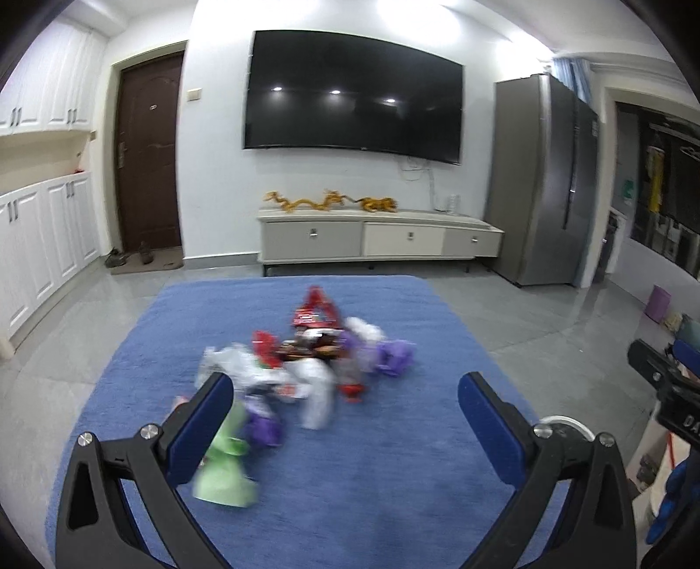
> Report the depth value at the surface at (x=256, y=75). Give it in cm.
About 120.3 cm
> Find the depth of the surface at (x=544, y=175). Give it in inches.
About 55.2 in
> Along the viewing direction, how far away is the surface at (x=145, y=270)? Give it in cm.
About 172.2 cm
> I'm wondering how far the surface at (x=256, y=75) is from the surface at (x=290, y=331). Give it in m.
About 1.720 m
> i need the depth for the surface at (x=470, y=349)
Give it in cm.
About 38.5 cm
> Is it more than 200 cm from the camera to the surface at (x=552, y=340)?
No
